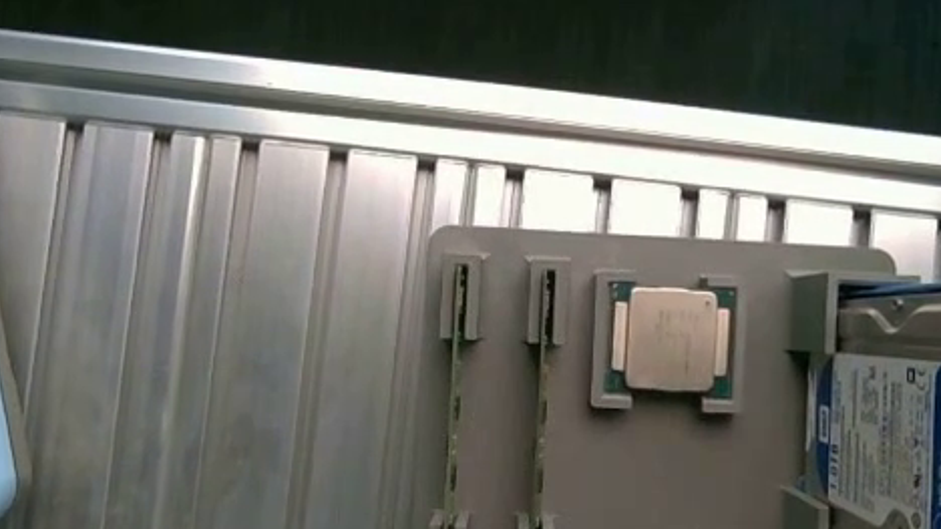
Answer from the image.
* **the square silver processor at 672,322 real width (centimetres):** 3.7
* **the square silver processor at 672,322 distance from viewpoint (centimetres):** 33.4
